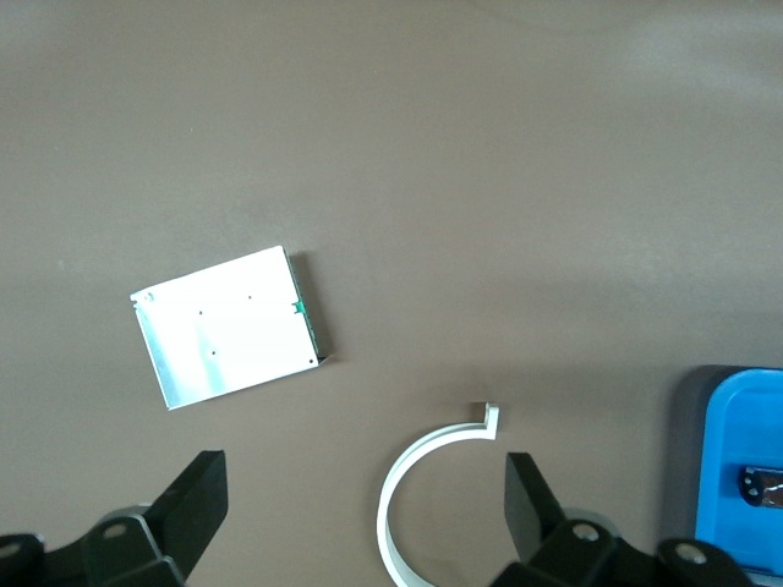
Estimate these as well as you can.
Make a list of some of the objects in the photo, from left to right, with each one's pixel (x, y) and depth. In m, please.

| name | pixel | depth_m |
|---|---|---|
| white curved plastic part | [385, 498] | 0.384 |
| blue plastic tray | [744, 417] | 0.388 |

